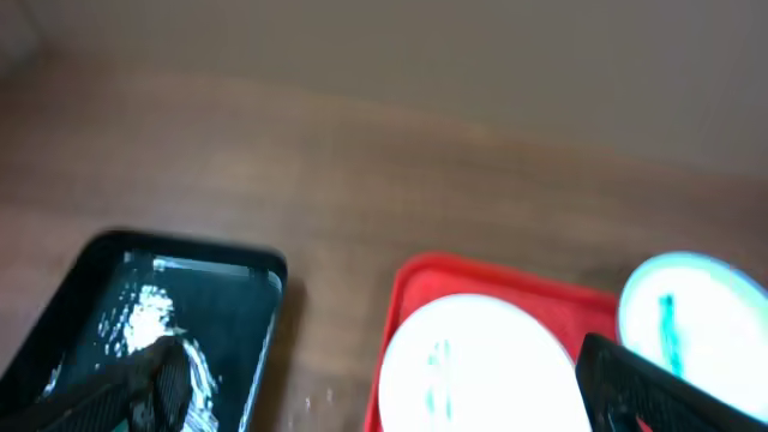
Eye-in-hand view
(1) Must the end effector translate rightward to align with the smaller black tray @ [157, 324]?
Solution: no
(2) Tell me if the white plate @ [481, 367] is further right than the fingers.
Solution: yes
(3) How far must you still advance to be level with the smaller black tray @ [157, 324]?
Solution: ~20.1cm
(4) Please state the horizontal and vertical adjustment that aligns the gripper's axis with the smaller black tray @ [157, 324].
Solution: left by 20.7cm / down by 17.0cm
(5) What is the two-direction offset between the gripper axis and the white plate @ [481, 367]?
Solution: right by 9.1cm / down by 21.6cm
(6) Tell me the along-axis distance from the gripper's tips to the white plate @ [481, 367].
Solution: ~19.6cm
